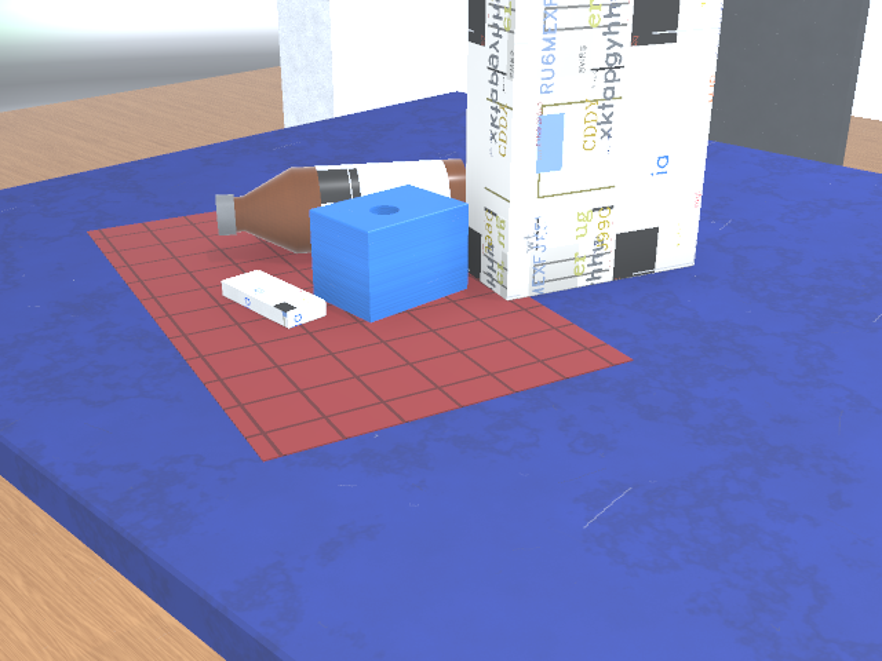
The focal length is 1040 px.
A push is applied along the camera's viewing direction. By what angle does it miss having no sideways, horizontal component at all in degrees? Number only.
65
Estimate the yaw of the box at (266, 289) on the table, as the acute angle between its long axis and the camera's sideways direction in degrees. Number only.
46
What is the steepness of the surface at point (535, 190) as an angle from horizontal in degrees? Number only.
90
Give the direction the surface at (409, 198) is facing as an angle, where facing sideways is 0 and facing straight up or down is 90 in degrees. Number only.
90
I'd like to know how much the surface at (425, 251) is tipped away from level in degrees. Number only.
90
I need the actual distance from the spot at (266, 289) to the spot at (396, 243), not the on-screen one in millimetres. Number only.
96
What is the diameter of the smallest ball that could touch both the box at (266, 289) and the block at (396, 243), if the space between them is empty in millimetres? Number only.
15
